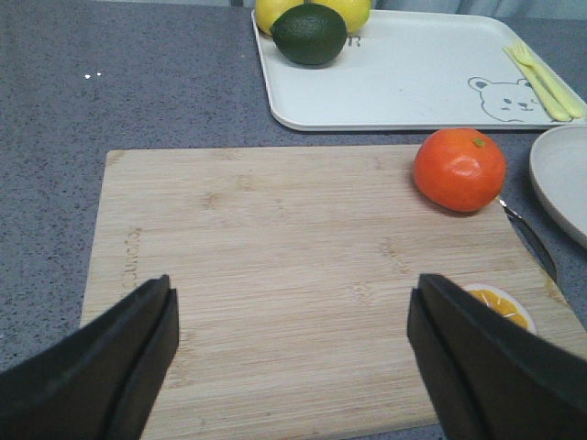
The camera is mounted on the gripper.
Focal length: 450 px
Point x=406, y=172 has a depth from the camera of 15.9 in.
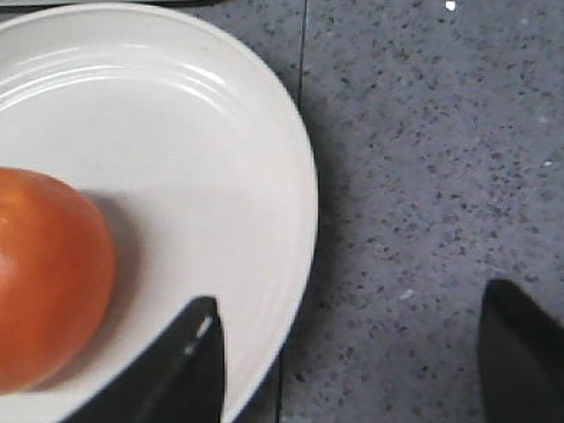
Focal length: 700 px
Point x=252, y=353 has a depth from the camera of 8.7 in.
